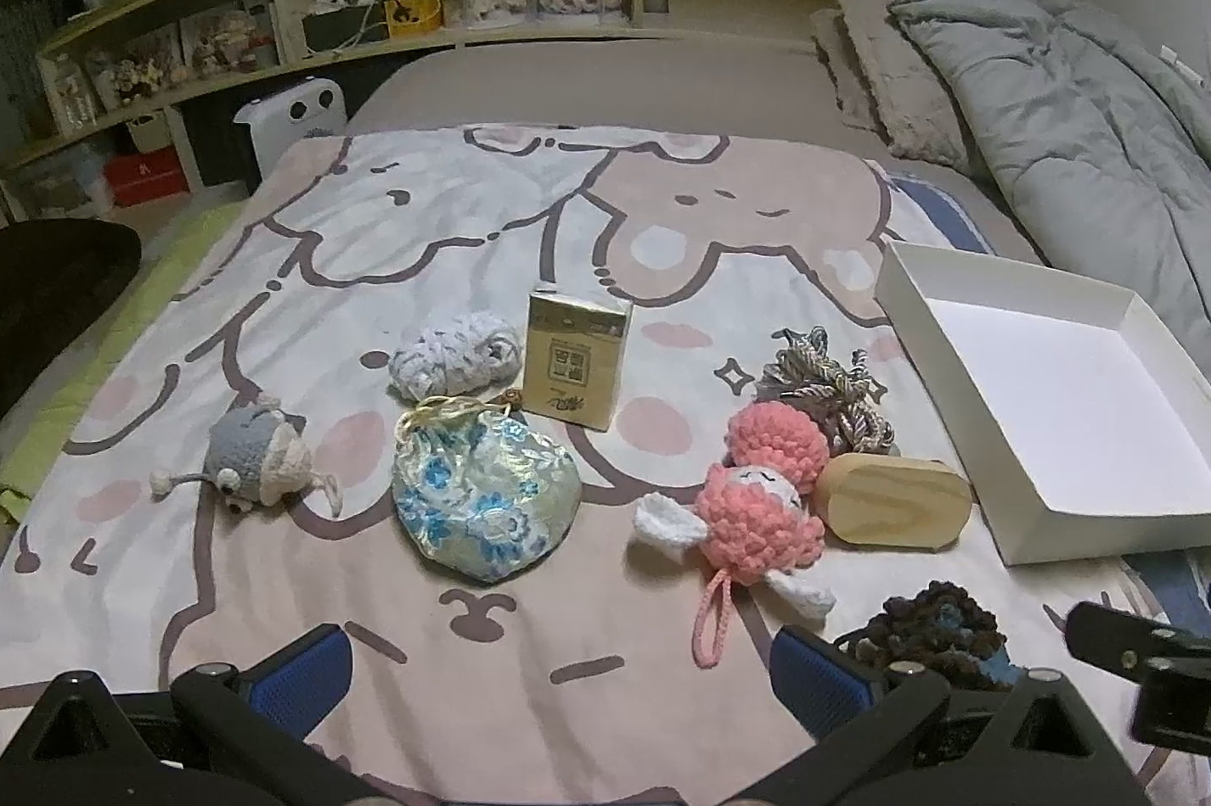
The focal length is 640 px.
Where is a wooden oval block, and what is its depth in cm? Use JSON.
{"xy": [893, 500], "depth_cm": 29.7}
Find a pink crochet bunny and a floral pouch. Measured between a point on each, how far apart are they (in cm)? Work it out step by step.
Pink crochet bunny: at (757, 512), depth: about 27.4 cm
Floral pouch: at (485, 500), depth: about 29.6 cm
Offset in the image plane: about 12.3 cm
Depth offset = 29.6 - 27.4 = 2.2 cm
Straight-line distance = sqrt(offset in the image plane^2 + depth offset^2) = sqrt(12.3^2 + 2.2^2) = 12.5 cm
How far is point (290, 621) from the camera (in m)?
0.277
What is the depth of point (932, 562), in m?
0.300
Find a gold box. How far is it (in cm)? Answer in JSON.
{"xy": [576, 357], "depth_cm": 33.9}
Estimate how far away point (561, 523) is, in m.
0.310
